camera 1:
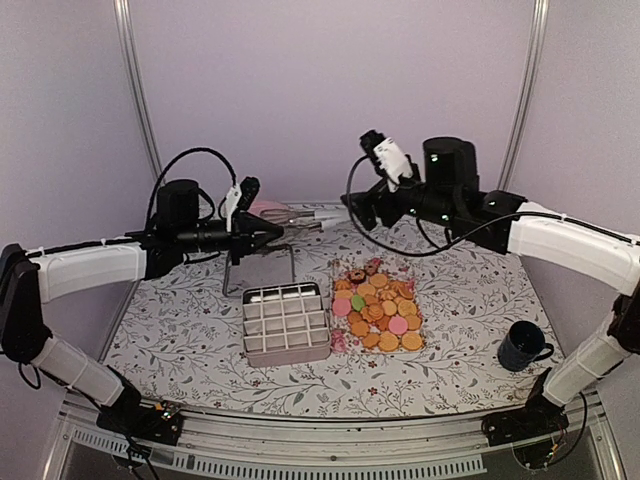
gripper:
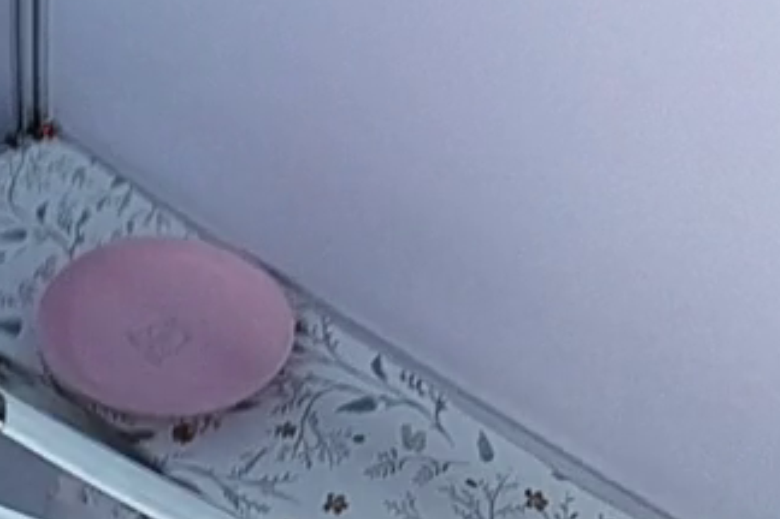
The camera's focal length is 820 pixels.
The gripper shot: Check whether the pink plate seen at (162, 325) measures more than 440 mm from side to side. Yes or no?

no

